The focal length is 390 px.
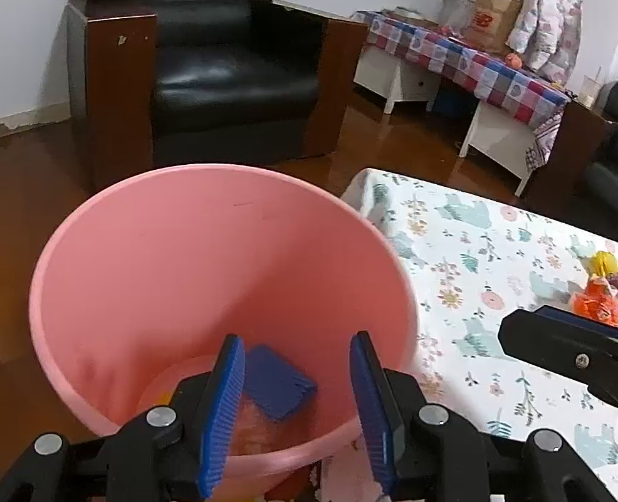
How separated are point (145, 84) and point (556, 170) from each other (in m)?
1.550

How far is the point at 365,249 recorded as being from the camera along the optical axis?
26.9cm

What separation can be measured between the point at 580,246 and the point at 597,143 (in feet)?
3.940

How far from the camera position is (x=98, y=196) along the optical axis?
9.10 inches

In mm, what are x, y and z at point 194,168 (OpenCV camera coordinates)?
(-86, -62, 279)

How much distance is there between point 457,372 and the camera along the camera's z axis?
23.5 cm

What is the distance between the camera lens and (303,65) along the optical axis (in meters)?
1.211

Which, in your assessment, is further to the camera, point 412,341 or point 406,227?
point 406,227

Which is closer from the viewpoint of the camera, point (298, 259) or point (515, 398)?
point (515, 398)

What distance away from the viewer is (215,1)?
1.247 metres

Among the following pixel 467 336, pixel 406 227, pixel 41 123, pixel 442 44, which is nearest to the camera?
pixel 467 336

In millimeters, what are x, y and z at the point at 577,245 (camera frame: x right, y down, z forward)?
(331, -5, 394)

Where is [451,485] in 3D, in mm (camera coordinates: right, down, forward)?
(26, 43, 58)

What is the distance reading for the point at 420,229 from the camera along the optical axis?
1.139ft

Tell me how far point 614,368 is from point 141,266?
300mm

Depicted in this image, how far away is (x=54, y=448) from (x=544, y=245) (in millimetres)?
455

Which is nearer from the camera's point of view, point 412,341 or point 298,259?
point 412,341

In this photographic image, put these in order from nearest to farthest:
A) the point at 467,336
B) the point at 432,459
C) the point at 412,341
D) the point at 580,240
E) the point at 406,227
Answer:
the point at 432,459 → the point at 412,341 → the point at 467,336 → the point at 406,227 → the point at 580,240

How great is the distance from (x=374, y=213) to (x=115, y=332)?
0.819 feet

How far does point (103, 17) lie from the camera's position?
2.287 ft

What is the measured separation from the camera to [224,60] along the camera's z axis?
113.7cm

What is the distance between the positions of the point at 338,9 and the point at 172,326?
2.099m

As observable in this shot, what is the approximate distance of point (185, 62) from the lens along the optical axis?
1.063 meters
